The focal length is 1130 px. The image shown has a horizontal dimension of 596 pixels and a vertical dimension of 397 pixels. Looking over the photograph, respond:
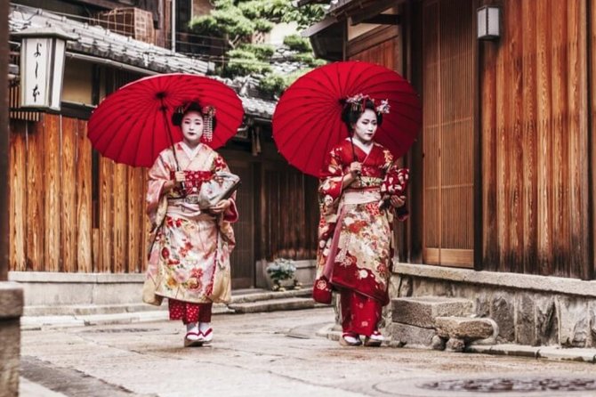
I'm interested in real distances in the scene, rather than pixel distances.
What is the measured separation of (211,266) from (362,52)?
14.6 feet

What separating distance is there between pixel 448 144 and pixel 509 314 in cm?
223

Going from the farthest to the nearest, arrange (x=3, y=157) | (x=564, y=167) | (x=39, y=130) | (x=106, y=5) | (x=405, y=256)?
(x=106, y=5)
(x=39, y=130)
(x=405, y=256)
(x=564, y=167)
(x=3, y=157)

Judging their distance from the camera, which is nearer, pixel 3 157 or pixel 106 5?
pixel 3 157

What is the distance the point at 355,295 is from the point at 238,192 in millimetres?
12729

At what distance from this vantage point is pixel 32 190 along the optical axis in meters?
17.0

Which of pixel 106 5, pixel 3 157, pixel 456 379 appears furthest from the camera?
pixel 106 5

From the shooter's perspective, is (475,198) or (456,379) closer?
(456,379)

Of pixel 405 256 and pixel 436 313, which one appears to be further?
pixel 405 256

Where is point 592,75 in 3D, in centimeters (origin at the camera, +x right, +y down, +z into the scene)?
(237, -99, 909)

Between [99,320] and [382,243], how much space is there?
23.9 ft

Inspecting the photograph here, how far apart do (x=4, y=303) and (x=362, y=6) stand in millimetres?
7215

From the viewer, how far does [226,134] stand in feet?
38.6

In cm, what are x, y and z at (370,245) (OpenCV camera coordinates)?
(69, 44, 1076)

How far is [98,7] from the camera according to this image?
22.7 meters

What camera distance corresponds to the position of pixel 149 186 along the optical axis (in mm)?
10828

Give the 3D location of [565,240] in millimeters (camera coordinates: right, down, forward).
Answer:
(2213, 350, 9367)

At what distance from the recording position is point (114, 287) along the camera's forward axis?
733 inches

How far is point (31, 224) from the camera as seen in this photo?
17.0 m

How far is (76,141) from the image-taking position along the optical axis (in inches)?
702

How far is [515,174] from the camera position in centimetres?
1020

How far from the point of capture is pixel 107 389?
23.1ft

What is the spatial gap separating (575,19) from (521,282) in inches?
91.3
